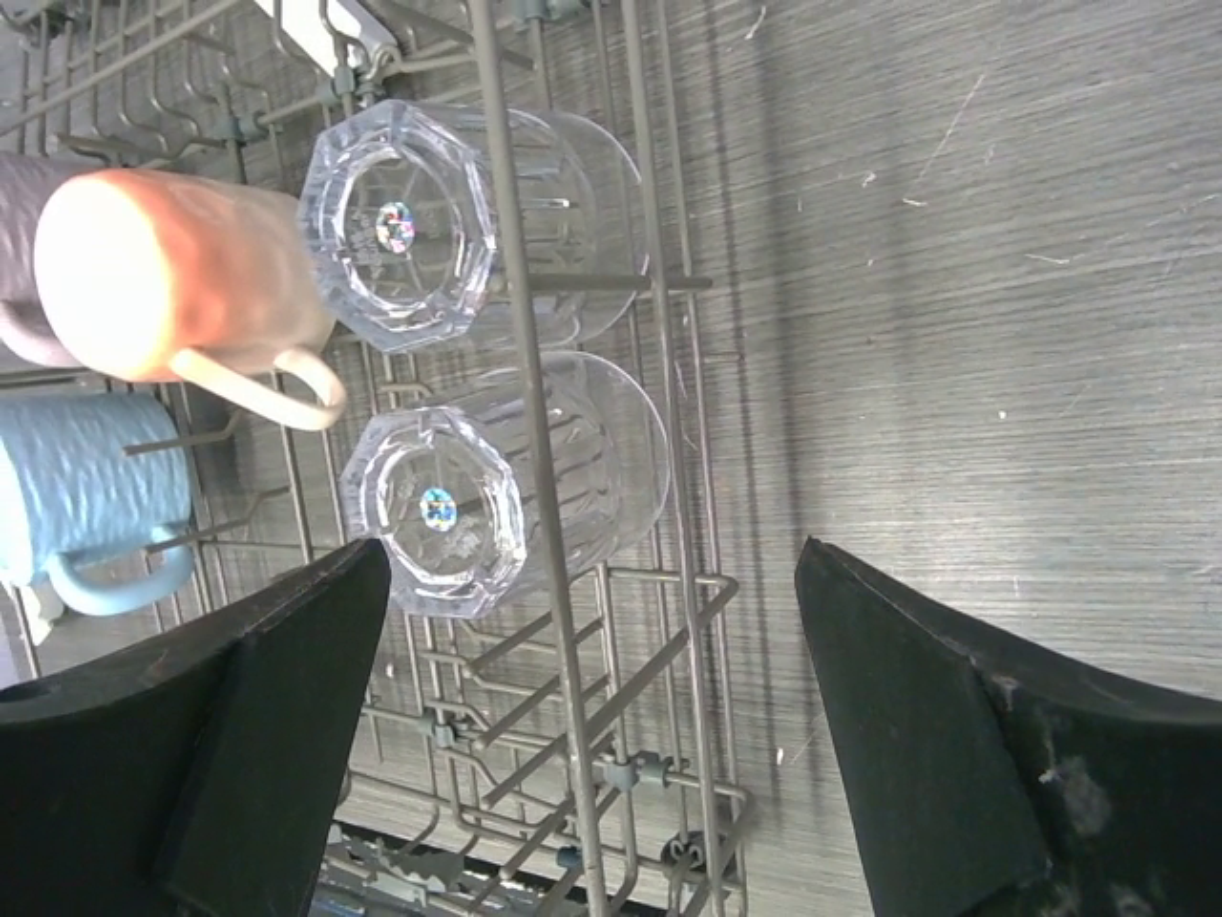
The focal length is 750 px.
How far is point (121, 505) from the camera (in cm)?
40.0
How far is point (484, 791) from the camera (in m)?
0.380
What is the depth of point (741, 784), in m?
0.341
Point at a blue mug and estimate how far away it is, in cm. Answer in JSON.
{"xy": [83, 501], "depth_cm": 38.4}
